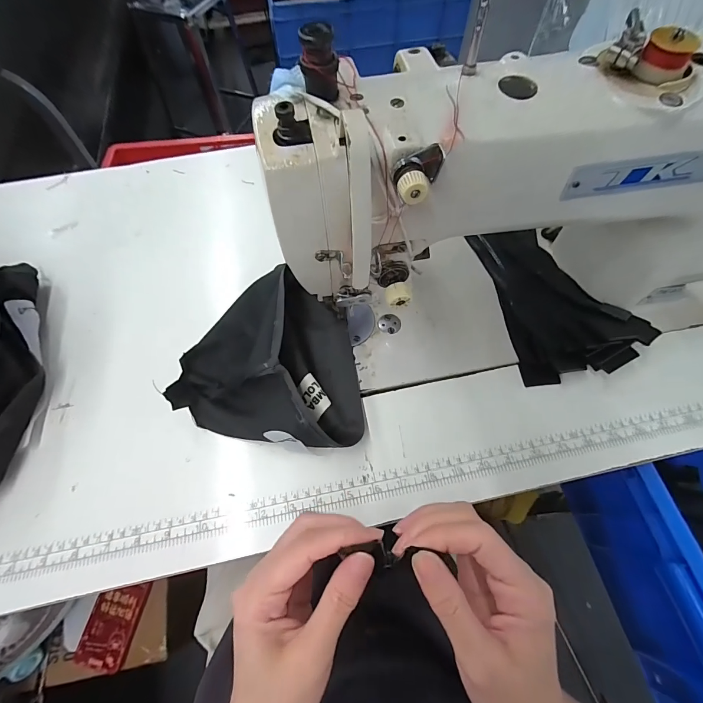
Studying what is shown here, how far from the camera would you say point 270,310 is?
0.339m

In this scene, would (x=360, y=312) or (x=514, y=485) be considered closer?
(x=514, y=485)

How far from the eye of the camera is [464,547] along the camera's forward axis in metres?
0.191

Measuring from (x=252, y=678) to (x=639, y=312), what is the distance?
18.05 inches

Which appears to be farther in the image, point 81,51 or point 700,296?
point 81,51

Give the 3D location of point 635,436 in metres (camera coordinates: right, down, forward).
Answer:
(0.260, 0.078, 0.327)

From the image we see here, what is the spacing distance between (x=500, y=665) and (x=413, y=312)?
296 mm

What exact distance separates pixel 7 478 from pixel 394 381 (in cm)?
36.4

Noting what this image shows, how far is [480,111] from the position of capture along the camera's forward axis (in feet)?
0.623

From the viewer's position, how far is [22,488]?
1.047 ft

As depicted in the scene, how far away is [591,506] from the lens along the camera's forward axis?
47.6 cm

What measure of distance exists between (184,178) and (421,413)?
0.466 meters

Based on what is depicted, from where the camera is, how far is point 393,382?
0.356m

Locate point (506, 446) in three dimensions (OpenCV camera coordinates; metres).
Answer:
(0.141, 0.087, 0.325)

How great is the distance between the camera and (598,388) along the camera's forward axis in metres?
0.349

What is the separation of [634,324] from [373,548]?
0.335m

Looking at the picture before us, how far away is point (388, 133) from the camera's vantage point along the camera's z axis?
186 millimetres

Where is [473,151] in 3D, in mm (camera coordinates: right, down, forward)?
(66, -108, 192)

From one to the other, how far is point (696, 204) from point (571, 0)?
0.336 m

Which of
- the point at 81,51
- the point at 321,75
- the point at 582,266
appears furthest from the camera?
the point at 81,51

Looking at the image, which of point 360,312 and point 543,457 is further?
point 360,312

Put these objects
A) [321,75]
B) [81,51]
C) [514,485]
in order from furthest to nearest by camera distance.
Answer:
1. [81,51]
2. [514,485]
3. [321,75]

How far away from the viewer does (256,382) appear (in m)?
0.309
